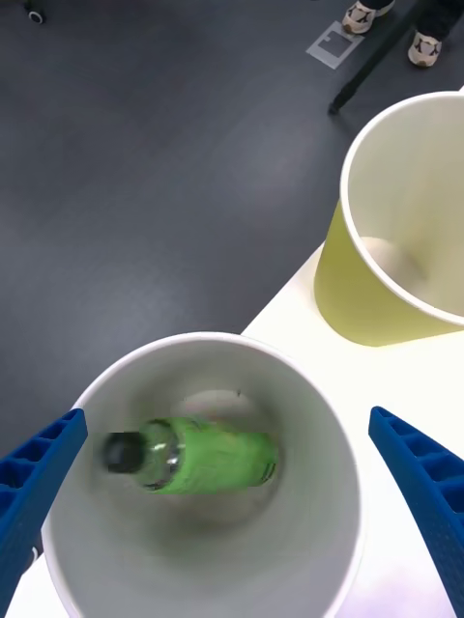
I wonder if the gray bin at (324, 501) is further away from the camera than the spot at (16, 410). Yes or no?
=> No.
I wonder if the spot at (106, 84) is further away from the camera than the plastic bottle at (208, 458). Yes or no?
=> Yes.
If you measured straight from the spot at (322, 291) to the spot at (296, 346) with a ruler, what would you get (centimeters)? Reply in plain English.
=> The straight-line distance between the spot at (322, 291) and the spot at (296, 346) is 8.3 cm.
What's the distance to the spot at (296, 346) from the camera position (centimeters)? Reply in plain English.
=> From the lens, the spot at (296, 346) is about 49.5 cm away.
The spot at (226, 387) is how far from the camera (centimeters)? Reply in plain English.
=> The z-distance from the camera to the spot at (226, 387) is 45.0 cm.
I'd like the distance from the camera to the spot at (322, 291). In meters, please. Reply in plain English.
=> The camera sees the spot at (322, 291) at a depth of 0.457 m.
